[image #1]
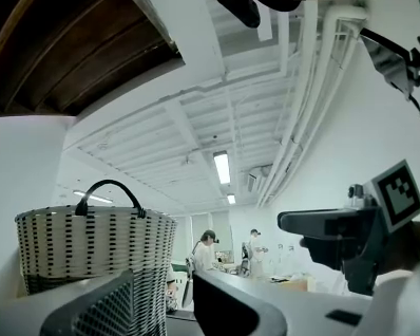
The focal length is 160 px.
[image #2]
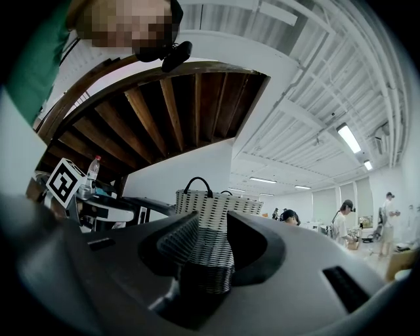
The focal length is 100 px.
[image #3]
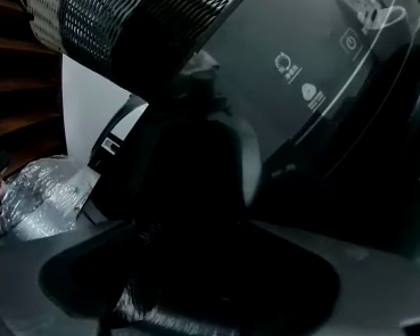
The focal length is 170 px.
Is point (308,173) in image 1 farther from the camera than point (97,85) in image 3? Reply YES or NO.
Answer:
YES
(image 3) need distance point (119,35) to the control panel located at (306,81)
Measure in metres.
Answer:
0.30
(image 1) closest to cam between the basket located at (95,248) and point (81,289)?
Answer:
point (81,289)
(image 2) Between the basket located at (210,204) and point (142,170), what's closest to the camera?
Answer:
basket located at (210,204)
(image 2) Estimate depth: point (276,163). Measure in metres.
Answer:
2.75
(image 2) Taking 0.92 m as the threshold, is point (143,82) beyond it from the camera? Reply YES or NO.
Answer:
NO
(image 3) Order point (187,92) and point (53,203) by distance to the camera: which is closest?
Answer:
point (187,92)
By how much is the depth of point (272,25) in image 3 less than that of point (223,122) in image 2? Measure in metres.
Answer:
1.44
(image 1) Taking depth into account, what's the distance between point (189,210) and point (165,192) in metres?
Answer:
1.22
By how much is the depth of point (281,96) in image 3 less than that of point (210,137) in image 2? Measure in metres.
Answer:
1.61
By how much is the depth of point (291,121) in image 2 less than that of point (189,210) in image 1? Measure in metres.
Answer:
3.75
